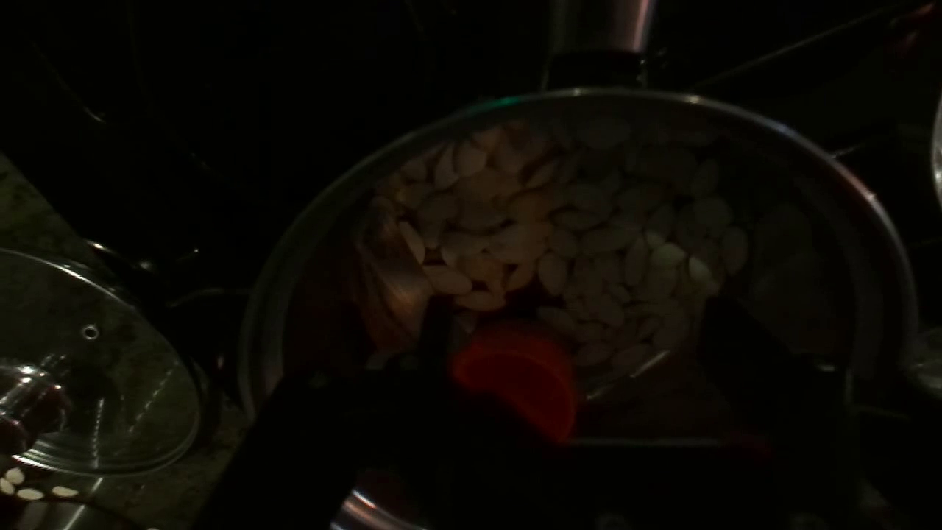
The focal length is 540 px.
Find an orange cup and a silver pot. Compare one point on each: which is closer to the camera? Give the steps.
Orange cup: at (515, 368), depth ≈ 21.5 cm
Silver pot: at (868, 199), depth ≈ 11.7 cm
Depths: 11.7 < 21.5
Closer: silver pot
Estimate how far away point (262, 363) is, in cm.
14.9
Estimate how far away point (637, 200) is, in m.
0.203
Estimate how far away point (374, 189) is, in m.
0.206
